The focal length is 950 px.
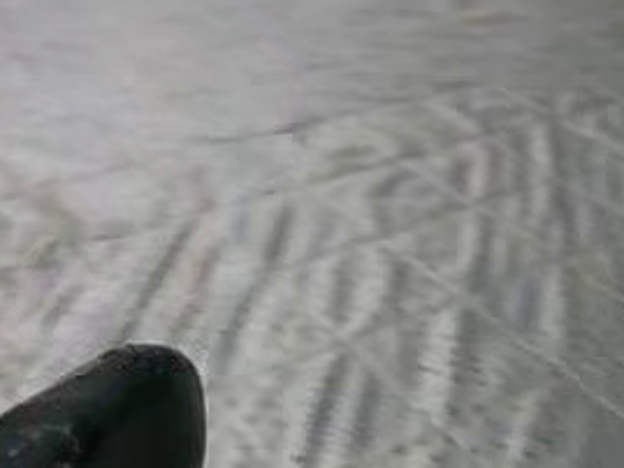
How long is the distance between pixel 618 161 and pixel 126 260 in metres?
0.431

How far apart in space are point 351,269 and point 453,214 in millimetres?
114

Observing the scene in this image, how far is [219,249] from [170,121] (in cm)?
21.4

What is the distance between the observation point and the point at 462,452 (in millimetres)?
528

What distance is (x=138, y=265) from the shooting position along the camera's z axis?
0.690m

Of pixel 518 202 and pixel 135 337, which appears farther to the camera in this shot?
pixel 518 202

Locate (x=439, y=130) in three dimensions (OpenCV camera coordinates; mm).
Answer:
(117, -93, 869)

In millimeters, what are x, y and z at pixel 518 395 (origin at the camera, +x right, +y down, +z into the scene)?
(128, 100, 570)

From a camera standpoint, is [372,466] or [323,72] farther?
[323,72]

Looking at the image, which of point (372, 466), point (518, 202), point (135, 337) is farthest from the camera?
point (518, 202)

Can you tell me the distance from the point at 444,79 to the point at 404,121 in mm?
103

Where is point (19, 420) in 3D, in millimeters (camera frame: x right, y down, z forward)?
(-23, 15, 78)

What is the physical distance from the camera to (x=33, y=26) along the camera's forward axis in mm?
1067

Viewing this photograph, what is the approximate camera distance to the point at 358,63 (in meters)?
0.992

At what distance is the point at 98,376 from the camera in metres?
0.089

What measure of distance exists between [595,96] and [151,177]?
17.44 inches

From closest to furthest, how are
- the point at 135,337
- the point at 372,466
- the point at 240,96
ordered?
the point at 372,466 < the point at 135,337 < the point at 240,96

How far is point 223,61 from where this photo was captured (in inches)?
39.04

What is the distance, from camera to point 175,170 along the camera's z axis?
80.8 cm

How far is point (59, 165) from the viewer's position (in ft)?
2.677

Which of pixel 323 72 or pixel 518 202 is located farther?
pixel 323 72

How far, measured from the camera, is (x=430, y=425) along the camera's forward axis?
54.9cm

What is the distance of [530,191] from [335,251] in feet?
0.618
